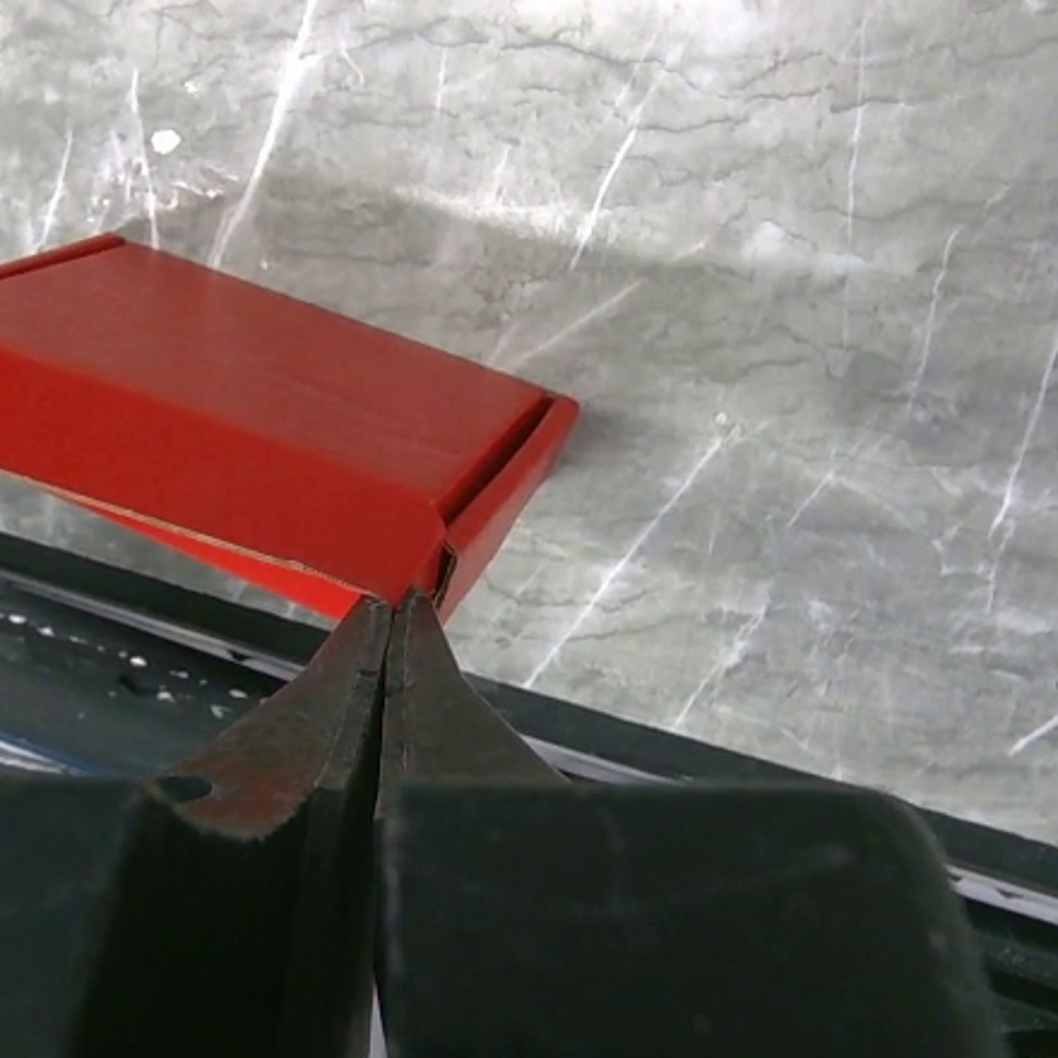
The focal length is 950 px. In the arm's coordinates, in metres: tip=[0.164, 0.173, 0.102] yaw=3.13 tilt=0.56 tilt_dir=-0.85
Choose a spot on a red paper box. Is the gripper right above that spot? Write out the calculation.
Red paper box: at (330, 458)
Where the gripper would land: (457, 538)
Error right in the image ≈ -0.023 m
Error up in the image ≈ 0.013 m
Image right, in the arm's axes = (cos(yaw), sin(yaw)) = (cos(3.13), sin(3.13)) = (-1.000, 0.012)
Image up, in the arm's axes = (-sin(yaw), cos(yaw)) = (-0.012, -1.000)
Move = error right × image right + error up × image up = -0.023 × (-1.000, 0.012) + 0.013 × (-0.012, -1.000) = (0.023, -0.013) m
New position = tip + move = (0.164, 0.173) + (0.023, -0.013) = (0.187, 0.160) m
Length of the move = √(0.023² + (-0.013)²) = 0.026 m
Lined up (within 0.02 m)? 0.026 ≥ 0.02, so no
